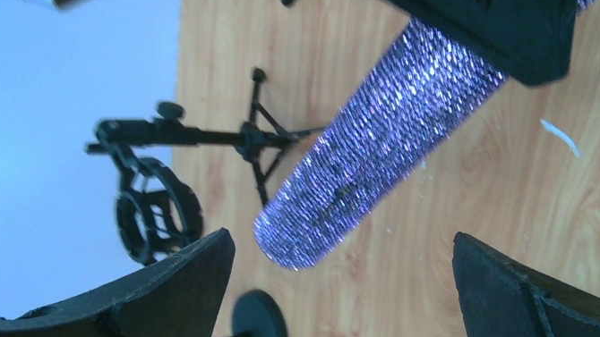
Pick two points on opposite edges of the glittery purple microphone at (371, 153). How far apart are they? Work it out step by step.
Physical span ≈ 3.6 cm
Edges: (332, 121), (403, 179)
Span in pixels = sqrt((403 - 332)^2 + (179 - 121)^2) = 92 px
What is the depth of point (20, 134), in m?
0.52
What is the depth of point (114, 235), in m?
0.63
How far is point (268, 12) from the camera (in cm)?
46.7
